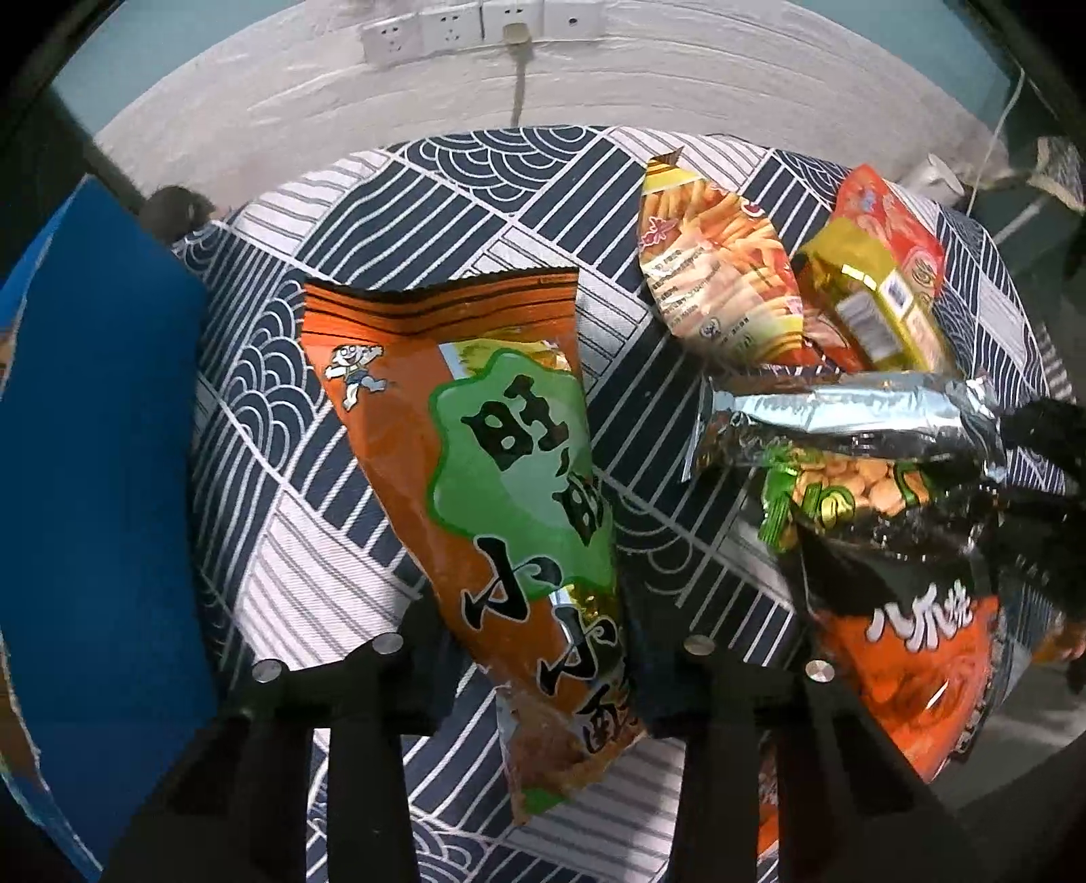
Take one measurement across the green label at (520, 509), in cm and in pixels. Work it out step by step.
Real size: about 5.6 cm
Opposite edges: (506, 349), (528, 599)
Apparent size = sqrt((528 - 506)^2 + (599 - 349)^2) = 251 px
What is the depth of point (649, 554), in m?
0.147
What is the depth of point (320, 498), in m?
0.129
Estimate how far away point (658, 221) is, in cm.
11.7
